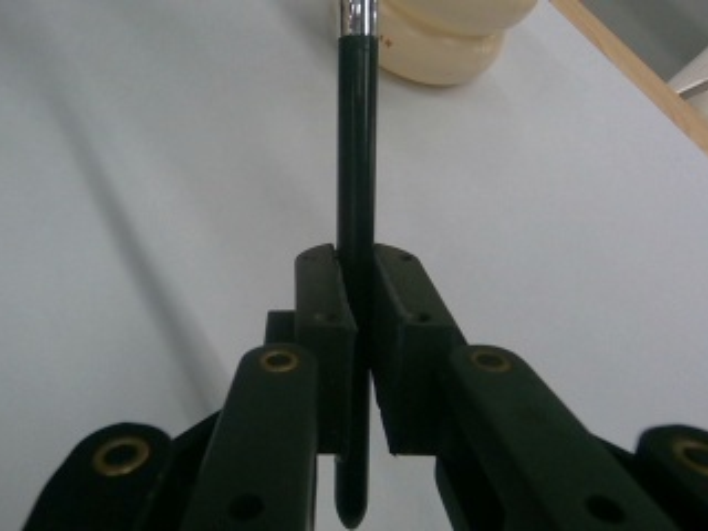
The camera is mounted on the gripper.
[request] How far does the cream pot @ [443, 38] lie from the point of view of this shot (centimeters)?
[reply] Roughly 24.4 centimeters
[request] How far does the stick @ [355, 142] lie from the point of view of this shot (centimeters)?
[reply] Roughly 9.3 centimeters
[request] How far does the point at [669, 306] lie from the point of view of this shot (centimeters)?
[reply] Roughly 25.4 centimeters
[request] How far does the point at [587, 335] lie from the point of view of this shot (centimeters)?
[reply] Roughly 22.4 centimeters
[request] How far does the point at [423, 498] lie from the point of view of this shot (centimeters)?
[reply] Roughly 16.1 centimeters
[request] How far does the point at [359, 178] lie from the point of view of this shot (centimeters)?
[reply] Roughly 9.4 centimeters
